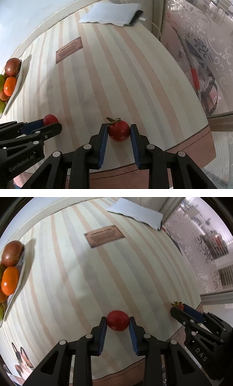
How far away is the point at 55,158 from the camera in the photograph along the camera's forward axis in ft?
0.186

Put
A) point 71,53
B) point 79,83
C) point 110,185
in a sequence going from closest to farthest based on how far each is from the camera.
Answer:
point 110,185 → point 79,83 → point 71,53

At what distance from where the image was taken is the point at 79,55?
189mm

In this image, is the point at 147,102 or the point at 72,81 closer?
the point at 147,102

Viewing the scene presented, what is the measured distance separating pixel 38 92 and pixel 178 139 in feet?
0.934

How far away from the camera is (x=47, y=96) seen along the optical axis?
0.179 m

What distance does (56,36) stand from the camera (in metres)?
0.245

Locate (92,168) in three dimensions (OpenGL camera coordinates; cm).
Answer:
(-1.8, -5.5, -6.2)

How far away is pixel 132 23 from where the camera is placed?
0.183 metres

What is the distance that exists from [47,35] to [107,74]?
0.323m

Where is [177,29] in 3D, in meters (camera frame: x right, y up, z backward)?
(0.199, 0.218, -0.248)

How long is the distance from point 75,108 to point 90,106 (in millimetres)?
27

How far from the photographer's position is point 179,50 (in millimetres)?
333

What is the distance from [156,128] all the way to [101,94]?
0.091 m

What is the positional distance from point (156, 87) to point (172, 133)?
0.068 m

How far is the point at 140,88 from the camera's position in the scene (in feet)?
0.474

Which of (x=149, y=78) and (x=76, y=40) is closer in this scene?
(x=149, y=78)

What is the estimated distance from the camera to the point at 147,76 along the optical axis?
0.485 ft

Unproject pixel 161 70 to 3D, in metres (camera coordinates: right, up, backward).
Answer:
(0.068, 0.037, -0.146)

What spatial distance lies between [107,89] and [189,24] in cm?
29.2

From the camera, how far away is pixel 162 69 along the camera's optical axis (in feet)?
0.478

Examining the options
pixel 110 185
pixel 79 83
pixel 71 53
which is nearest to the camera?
pixel 110 185

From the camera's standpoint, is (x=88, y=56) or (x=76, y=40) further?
(x=76, y=40)
